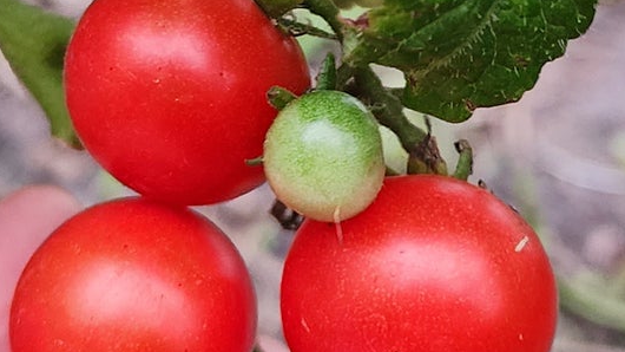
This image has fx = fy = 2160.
> At what distance from the camera does the cherry tomato at x=419, y=308 appear?
182 millimeters
